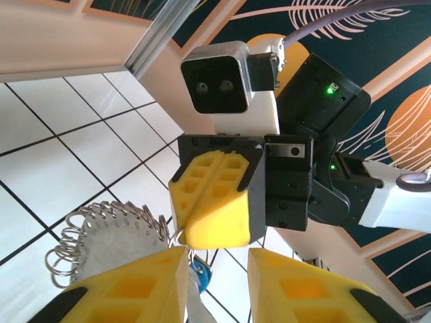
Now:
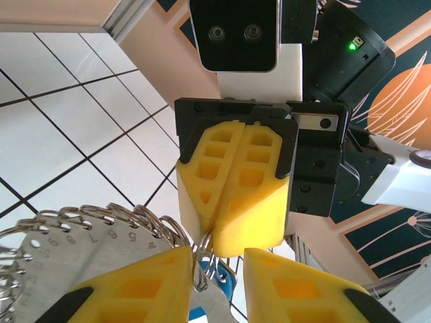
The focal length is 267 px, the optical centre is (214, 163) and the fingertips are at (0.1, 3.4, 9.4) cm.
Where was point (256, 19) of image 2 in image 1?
[227, 76]
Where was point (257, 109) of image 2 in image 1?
[235, 141]
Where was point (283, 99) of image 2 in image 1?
[263, 133]
